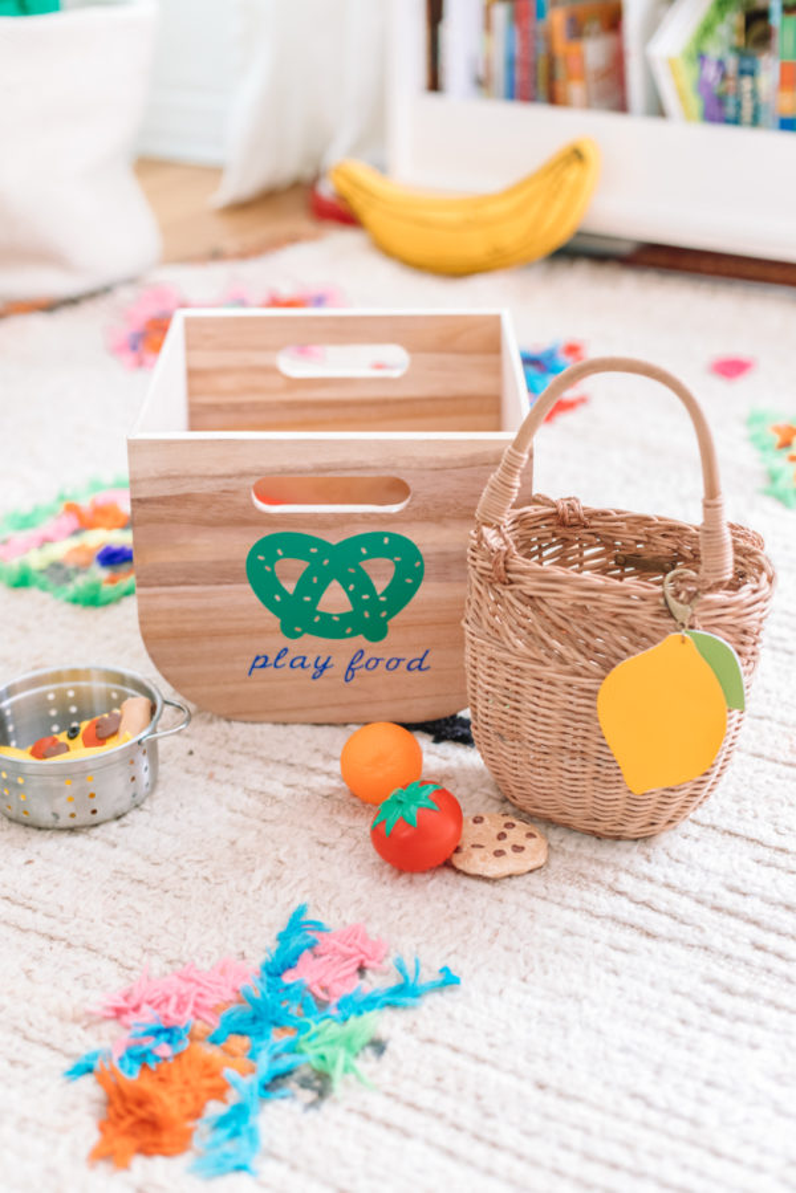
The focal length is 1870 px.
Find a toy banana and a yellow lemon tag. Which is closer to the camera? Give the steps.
Toy banana: pixel (474, 215), depth ≈ 221.4 cm
Yellow lemon tag: pixel (662, 715), depth ≈ 112.8 cm
Depths: 112.8 < 221.4
Answer: yellow lemon tag
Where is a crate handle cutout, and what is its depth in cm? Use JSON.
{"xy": [331, 495], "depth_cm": 146.0}
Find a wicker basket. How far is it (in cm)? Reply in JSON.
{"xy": [592, 623], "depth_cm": 115.0}
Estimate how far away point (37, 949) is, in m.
1.154
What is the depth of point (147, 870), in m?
1.215
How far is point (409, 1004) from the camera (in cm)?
111.3
